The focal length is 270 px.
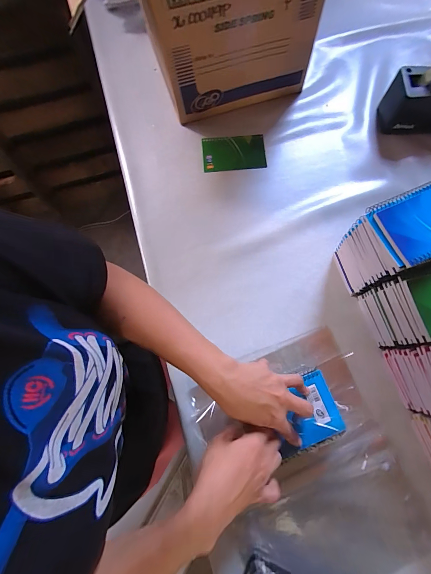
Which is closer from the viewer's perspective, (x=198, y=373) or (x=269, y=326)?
(x=198, y=373)

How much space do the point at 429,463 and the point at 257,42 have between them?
28.68 inches

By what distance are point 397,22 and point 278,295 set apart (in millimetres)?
725

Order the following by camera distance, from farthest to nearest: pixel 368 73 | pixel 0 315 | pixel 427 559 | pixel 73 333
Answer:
pixel 368 73, pixel 427 559, pixel 73 333, pixel 0 315

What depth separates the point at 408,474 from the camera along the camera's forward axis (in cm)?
38.9

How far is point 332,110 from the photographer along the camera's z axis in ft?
1.744

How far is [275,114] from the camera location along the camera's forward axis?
0.576 m

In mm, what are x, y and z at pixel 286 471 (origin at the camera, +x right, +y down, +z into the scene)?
(113, 278, 417)

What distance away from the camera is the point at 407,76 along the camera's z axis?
1.422ft

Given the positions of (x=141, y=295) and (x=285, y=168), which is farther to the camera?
(x=285, y=168)

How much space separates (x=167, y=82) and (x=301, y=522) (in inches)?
30.00

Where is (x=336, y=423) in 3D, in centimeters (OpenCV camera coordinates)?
(17.1, 18.5, 36.6)

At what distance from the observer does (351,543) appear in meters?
0.380

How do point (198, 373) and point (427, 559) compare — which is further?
point (427, 559)

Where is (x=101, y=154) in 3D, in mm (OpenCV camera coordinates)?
(-502, -608, 1220)

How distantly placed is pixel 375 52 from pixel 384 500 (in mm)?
873

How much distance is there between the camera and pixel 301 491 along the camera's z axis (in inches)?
15.96

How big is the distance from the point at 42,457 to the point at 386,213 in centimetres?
42.9

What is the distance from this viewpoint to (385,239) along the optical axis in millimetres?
329

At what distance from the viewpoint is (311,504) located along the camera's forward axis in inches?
15.81

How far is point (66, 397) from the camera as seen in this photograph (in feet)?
0.738

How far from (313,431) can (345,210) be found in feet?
1.260

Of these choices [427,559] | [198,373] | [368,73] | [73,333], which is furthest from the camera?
[368,73]
